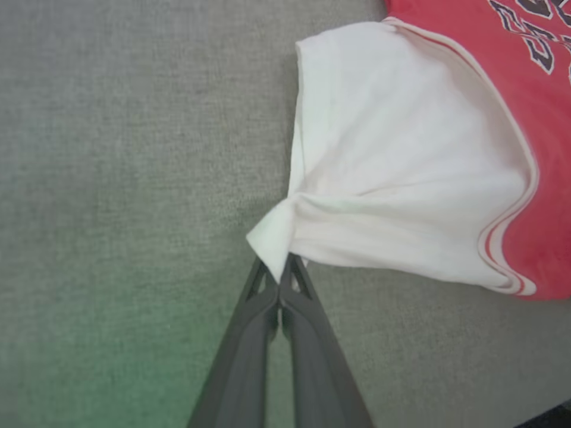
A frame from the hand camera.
Tell me if the spot at [360, 409] is nearer to the camera than 100mm.
yes
Relative to the camera, is the grey fabric at [82, 368] farther off than the spot at [463, 308]?
no
does the spot at [370, 40] sit further than 80mm away from the lens
yes
camera to the spot at [546, 286] distance pls
Measure in millimeters. Number only.
141
